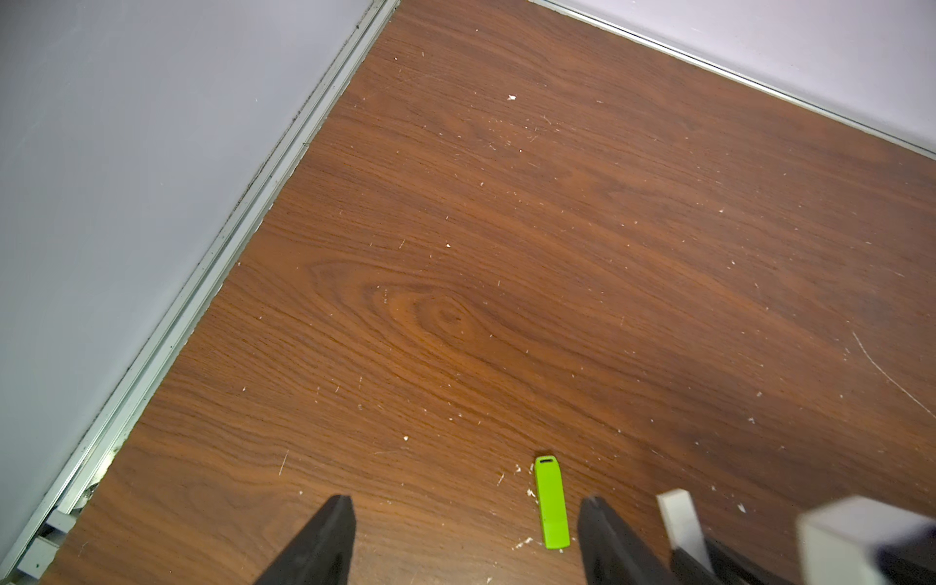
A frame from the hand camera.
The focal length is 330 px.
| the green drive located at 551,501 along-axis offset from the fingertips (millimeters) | 93 |
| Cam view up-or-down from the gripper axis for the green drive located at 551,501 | down |
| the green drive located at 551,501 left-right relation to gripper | right |
